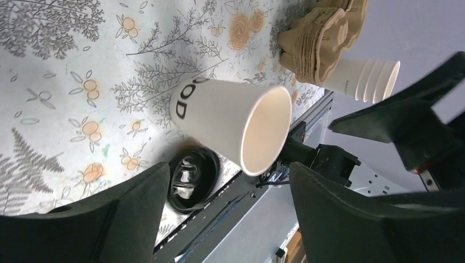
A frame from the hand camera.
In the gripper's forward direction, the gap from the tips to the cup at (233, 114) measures 6 centimeters.
